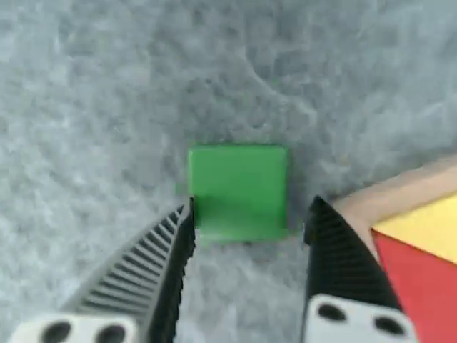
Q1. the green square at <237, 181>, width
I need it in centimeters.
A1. That'd be about 3.5 centimeters.

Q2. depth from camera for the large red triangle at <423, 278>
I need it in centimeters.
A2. 12.3 centimeters, roughly.

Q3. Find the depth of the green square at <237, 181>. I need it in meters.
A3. The green square at <237, 181> sits about 0.116 meters away.

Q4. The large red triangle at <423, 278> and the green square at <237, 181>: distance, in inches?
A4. approx 3.2 inches

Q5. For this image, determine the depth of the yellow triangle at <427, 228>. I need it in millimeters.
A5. The depth is 118 millimeters.

